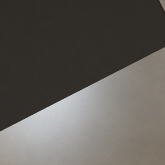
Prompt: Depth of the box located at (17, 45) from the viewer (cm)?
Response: Approx. 15 cm

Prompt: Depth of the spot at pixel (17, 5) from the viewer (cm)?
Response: Approx. 14 cm

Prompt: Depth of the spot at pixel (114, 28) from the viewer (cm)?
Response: Approx. 15 cm

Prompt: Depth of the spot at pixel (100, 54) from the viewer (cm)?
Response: Approx. 15 cm

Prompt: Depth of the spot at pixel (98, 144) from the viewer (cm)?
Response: Approx. 25 cm

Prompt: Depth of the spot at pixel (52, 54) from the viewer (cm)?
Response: Approx. 15 cm

